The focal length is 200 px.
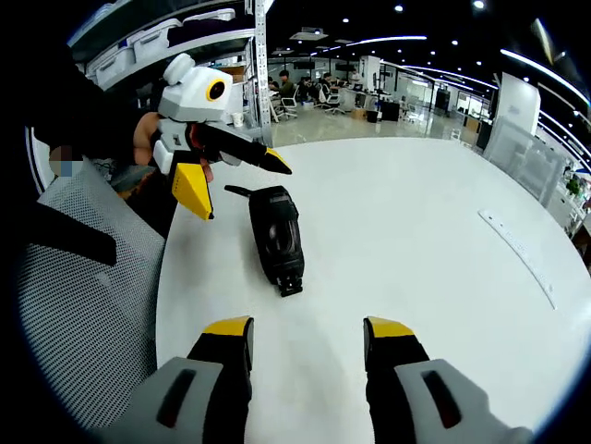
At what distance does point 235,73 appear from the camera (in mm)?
866

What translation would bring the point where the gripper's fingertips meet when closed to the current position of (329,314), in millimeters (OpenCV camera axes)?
(23, 26, 60)

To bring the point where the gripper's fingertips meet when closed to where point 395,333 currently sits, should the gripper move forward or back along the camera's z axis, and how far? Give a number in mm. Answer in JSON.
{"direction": "back", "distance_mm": 47}

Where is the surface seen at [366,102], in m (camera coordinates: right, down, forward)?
(1.474, -2.907, 3.722)

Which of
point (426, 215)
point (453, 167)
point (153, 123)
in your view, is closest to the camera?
point (153, 123)

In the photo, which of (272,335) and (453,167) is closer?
(272,335)

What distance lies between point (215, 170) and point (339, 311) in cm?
43.4

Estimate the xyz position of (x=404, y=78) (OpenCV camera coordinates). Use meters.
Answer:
(2.878, -4.198, 3.758)

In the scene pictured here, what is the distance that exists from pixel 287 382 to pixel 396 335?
0.118 m

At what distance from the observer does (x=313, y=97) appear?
4331mm

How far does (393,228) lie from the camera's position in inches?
10.71

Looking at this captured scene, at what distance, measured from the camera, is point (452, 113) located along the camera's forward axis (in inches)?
154.02

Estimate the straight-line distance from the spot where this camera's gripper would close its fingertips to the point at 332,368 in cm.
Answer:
7.2

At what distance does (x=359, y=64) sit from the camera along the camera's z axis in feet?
13.035

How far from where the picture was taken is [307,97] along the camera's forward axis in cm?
438.5

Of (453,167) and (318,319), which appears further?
(453,167)

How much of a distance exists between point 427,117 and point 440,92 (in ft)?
3.821

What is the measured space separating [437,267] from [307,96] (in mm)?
5440

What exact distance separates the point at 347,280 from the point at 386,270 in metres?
0.052

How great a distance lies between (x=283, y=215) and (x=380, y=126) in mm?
4335

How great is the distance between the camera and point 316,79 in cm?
442.9

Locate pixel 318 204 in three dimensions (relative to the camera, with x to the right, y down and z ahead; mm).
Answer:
(25, -37, 321)

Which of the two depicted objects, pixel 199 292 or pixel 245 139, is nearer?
pixel 199 292

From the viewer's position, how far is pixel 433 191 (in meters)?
0.352

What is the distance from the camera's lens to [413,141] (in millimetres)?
616

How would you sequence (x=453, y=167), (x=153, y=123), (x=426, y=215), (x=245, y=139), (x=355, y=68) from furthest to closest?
(x=355, y=68)
(x=453, y=167)
(x=426, y=215)
(x=245, y=139)
(x=153, y=123)

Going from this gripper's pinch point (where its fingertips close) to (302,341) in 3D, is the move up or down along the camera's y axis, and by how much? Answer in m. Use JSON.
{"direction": "down", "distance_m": 0.047}
